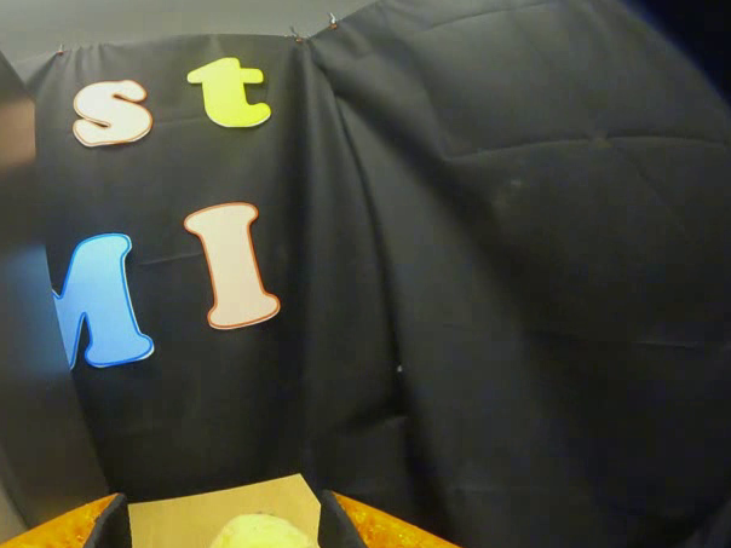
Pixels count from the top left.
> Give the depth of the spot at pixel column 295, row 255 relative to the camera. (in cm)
92.7
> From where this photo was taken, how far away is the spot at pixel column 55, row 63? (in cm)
67.7
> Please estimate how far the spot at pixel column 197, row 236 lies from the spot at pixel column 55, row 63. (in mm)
740
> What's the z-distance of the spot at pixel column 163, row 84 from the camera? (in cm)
83.2
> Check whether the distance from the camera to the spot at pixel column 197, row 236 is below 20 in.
No.
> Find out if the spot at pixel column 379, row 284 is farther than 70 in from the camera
No.
